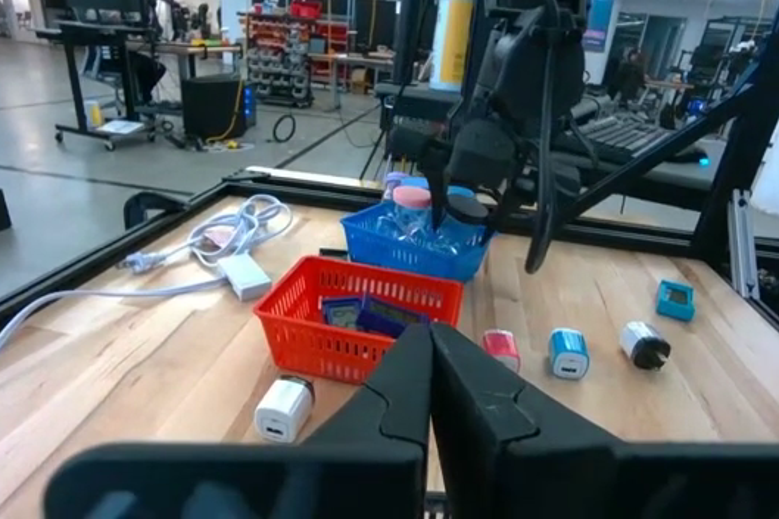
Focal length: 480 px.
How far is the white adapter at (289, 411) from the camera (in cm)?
33.7
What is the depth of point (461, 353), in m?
0.086
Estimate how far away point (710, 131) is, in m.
0.619
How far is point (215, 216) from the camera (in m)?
0.666
